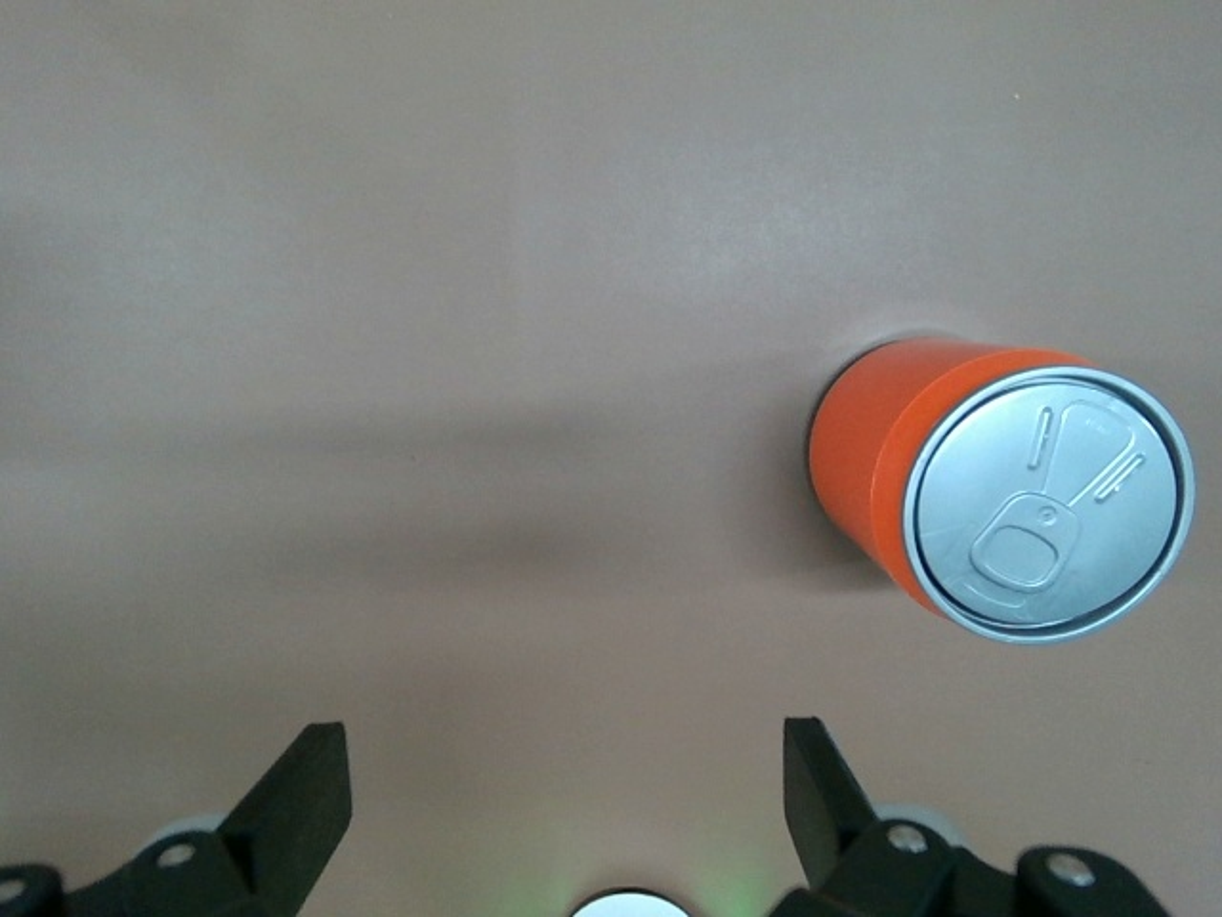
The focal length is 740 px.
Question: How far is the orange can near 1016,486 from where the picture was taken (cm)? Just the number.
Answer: 43.1

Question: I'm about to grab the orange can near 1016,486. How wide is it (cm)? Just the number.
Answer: 17.0

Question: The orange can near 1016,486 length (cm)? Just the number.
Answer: 25.2

